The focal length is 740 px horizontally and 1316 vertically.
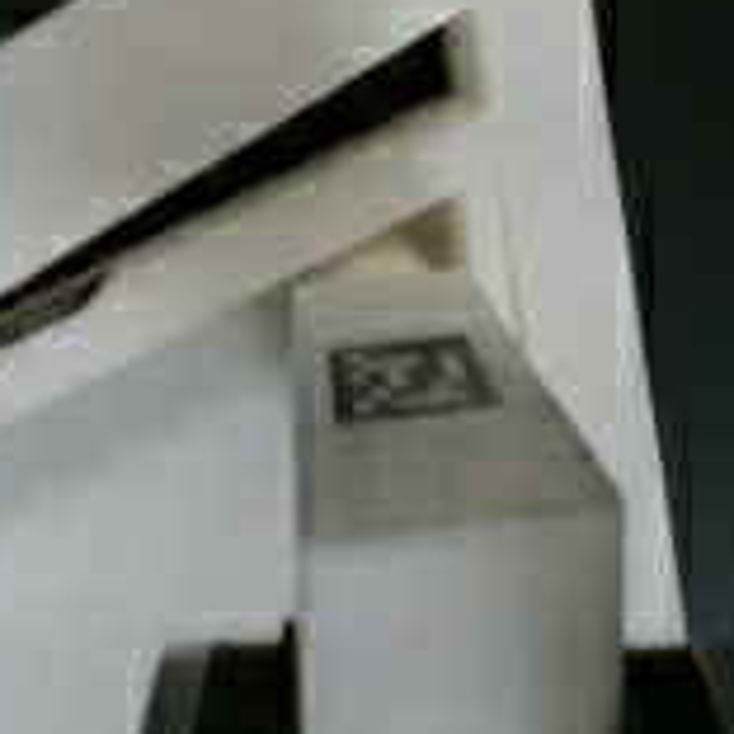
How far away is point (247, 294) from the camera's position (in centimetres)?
12.7

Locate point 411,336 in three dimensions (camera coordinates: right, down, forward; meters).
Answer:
(0.006, -0.002, 0.097)

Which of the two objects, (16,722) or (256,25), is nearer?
(256,25)

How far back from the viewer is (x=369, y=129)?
0.143 m

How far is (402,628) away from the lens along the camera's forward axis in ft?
0.200

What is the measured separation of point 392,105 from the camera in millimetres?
146

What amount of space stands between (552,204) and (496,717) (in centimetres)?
7.4

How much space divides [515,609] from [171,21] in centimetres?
8.1

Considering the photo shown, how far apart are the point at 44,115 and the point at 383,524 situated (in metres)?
0.081

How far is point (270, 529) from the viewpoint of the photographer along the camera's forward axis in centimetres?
15.5

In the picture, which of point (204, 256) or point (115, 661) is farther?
point (115, 661)

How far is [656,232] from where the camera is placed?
15.7 centimetres

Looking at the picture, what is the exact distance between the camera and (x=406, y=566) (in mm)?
60

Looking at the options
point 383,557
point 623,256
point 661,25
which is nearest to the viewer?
point 383,557

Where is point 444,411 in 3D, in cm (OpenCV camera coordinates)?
(0.8, 0.3, 7.8)

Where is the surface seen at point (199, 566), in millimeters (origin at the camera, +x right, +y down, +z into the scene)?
(-34, 23, 155)

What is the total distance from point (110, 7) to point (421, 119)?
0.054m

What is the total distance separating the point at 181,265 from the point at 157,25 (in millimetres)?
22

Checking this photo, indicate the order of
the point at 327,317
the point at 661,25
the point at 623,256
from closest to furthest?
the point at 327,317 → the point at 623,256 → the point at 661,25

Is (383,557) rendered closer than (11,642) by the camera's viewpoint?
Yes

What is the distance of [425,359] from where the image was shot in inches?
3.55

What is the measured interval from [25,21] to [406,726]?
0.114m

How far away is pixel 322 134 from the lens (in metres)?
0.145
